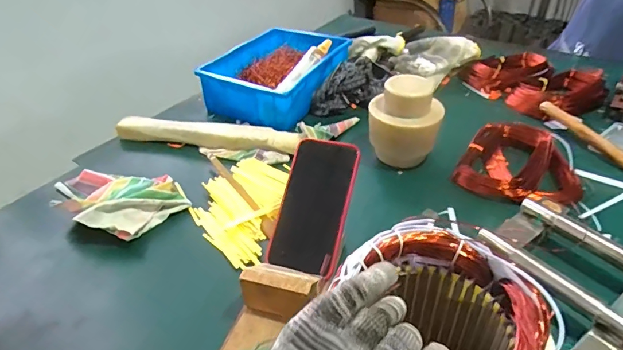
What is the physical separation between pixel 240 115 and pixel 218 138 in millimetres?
91

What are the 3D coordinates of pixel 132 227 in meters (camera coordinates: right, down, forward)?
(-0.230, 0.067, 0.553)

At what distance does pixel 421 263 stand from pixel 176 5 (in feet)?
5.015

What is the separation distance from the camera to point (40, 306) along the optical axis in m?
0.478

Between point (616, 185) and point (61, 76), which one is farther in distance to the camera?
point (61, 76)

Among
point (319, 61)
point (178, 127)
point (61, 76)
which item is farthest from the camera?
point (61, 76)

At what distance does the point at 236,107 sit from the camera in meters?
0.799

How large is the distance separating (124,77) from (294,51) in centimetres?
99.5

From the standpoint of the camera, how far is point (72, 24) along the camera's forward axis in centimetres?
128.2

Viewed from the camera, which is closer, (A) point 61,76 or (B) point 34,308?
(B) point 34,308

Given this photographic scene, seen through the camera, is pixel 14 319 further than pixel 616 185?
No

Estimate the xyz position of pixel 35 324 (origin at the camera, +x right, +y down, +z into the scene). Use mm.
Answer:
(-293, 159, 458)

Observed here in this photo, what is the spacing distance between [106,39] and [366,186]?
1203 mm

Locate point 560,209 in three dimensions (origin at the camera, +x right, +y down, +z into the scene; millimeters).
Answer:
(324, 44, 560)

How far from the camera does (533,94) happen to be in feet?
2.718

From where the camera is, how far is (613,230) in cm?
56.1

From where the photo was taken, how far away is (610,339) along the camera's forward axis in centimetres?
41.4

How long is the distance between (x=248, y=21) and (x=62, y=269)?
4.888 feet

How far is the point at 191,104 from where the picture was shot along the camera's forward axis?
0.850m

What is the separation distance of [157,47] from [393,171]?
4.248 feet

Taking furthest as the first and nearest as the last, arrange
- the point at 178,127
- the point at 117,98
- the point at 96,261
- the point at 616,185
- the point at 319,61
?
the point at 117,98
the point at 319,61
the point at 178,127
the point at 616,185
the point at 96,261

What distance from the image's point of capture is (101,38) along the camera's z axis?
4.632ft

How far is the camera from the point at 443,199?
2.089 feet
